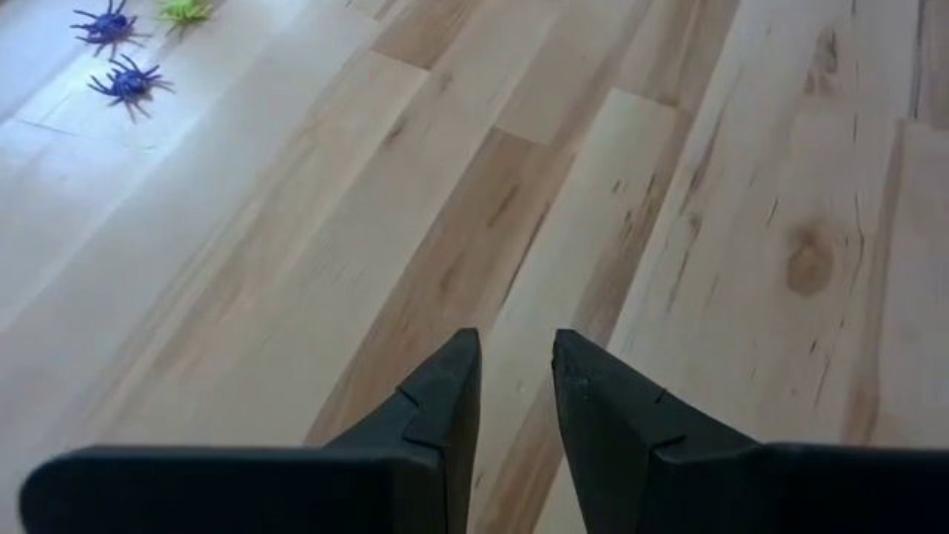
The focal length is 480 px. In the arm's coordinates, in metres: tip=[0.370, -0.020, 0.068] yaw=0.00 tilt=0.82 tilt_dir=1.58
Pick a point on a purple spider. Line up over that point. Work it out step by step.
Purple spider: at (110, 28)
Going straight down, the gripper lands at: (507, 417)
Offset right in the picture ≈ -0.216 m
Offset up in the picture ≈ 0.208 m
Picture right, in the arm's axes = (cos(yaw), sin(yaw)) = (cos(0.00), sin(0.00)) = (1.000, 0.000)
Picture up, in the arm's axes = (-sin(yaw), cos(yaw)) = (0.000, 1.000)
Move = offset right × picture right + offset up × picture up = -0.216 × (1.000, 0.000) + 0.208 × (0.000, 1.000) = (-0.216, 0.208) m
Target = tip + move = (0.370, -0.020) + (-0.216, 0.208) = (0.154, 0.188) m
Distance to move = √((-0.216)² + 0.208²) = 0.300 m
Lined up to begin with (within 0.02 m)? 0.300 ≥ 0.02, so no
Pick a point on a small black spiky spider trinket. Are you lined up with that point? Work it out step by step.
Small black spiky spider trinket: at (134, 82)
Going straight down, the gripper lands at: (507, 417)
Offset right in the picture ≈ -0.191 m
Offset up in the picture ≈ 0.168 m
Picture right, in the arm's axes = (cos(yaw), sin(yaw)) = (cos(0.00), sin(0.00)) = (1.000, 0.000)
Picture up, in the arm's axes = (-sin(yaw), cos(yaw)) = (0.000, 1.000)
Move = offset right × picture right + offset up × picture up = -0.191 × (1.000, 0.000) + 0.168 × (0.000, 1.000) = (-0.191, 0.168) m
Target = tip + move = (0.370, -0.020) + (-0.191, 0.168) = (0.179, 0.148) m
Distance to move = √((-0.191)² + 0.168²) = 0.254 m
Lined up (within 0.02 m)? 0.254 ≥ 0.02, so no
